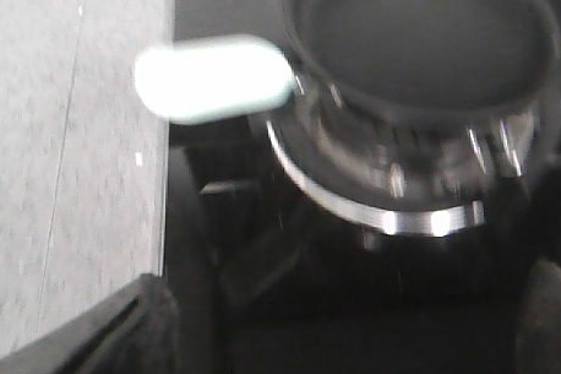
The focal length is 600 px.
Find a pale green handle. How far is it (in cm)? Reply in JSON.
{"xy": [210, 80], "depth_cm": 23.7}
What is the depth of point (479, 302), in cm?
31.6
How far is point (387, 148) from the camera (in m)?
0.329
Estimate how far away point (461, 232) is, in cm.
33.6
